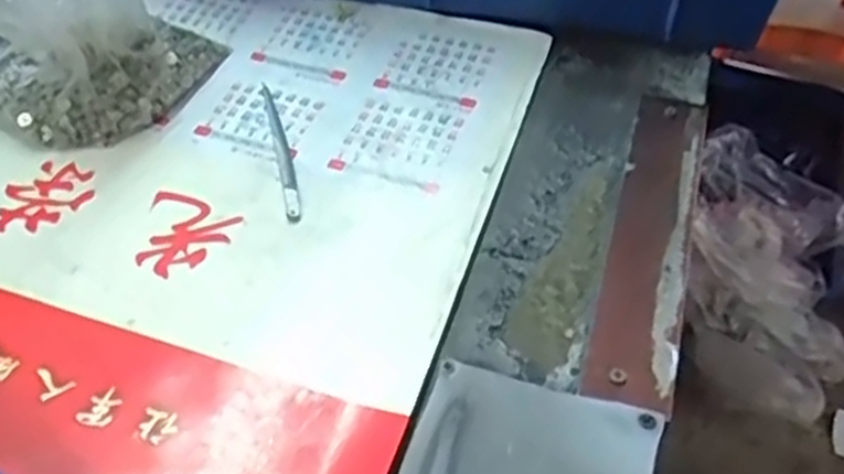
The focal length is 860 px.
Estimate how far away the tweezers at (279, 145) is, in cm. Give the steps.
Edges: (265, 84), (294, 223)
Actual size across the line of sight ≈ 7.7 cm
Apparent size = √((294 - 265)² + (223 - 84)²) = 142 px
Depth = focal length × actual size / apparent size = 860 × 7.7 / 142 = 46.6 cm
